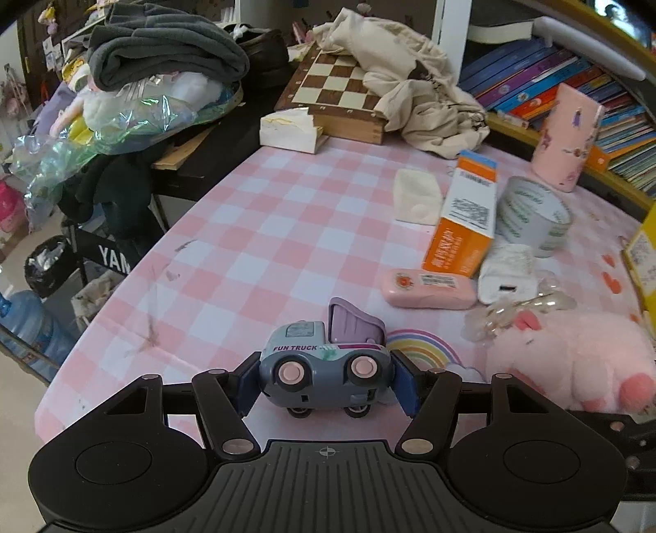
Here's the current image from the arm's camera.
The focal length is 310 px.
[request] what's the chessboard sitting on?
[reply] It's on the table with the pink checked cloth.
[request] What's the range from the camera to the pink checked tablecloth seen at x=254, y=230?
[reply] 25.4 cm.
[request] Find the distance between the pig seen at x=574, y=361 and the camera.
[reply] 11.0 cm.
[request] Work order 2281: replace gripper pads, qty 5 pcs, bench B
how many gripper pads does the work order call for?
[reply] It calls for 5 pcs.
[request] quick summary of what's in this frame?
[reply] A black gripper is at a toy car on a cluttered table with a checked cloth, with a plush toy, a box, a roll of tape and a chessboard further back and books on a shelf.
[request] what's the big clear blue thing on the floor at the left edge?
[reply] It's a large plastic water bottle.
